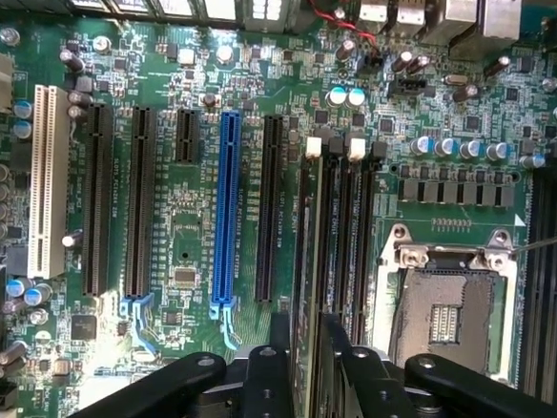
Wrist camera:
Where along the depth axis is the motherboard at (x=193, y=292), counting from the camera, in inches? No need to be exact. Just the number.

7

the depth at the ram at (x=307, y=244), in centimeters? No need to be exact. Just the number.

19

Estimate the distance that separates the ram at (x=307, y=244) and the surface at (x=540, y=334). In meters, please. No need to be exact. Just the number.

0.14

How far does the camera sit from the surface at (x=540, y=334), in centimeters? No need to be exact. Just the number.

20

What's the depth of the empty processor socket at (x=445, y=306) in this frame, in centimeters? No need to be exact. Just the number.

19

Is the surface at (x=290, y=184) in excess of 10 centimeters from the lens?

Yes

